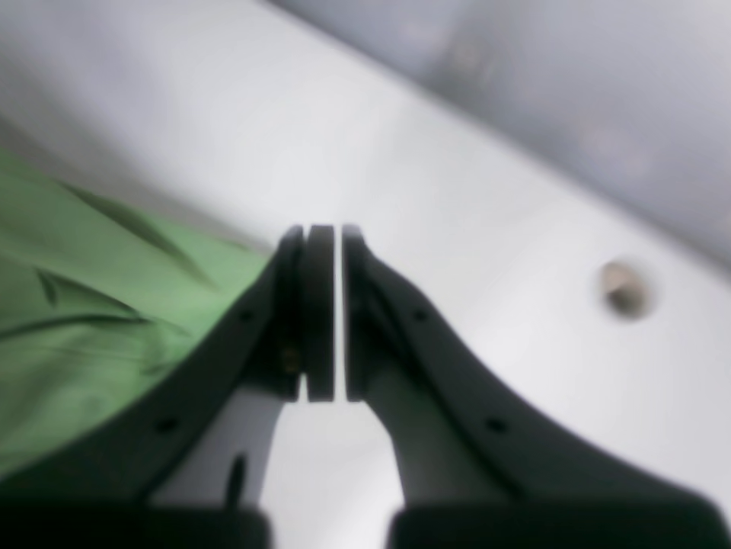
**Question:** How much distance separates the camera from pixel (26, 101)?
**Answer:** 0.395 m

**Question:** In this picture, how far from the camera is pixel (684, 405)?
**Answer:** 0.445 m

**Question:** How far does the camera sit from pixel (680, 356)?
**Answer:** 0.459 m

